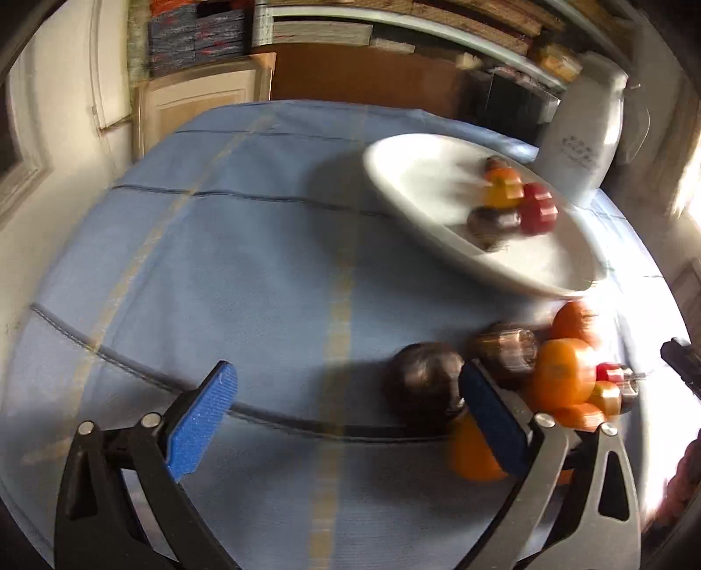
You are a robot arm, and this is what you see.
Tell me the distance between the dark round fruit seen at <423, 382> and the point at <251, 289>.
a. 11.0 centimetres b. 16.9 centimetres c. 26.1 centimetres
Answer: a. 11.0 centimetres
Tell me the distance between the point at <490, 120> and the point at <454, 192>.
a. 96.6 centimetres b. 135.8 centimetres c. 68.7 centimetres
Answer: a. 96.6 centimetres
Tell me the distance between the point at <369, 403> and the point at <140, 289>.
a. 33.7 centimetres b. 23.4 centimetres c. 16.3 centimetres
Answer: c. 16.3 centimetres
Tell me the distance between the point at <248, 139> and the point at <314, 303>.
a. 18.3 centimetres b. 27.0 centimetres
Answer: b. 27.0 centimetres
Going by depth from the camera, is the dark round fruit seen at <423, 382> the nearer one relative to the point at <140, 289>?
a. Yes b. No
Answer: a. Yes
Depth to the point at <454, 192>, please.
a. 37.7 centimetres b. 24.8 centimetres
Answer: b. 24.8 centimetres
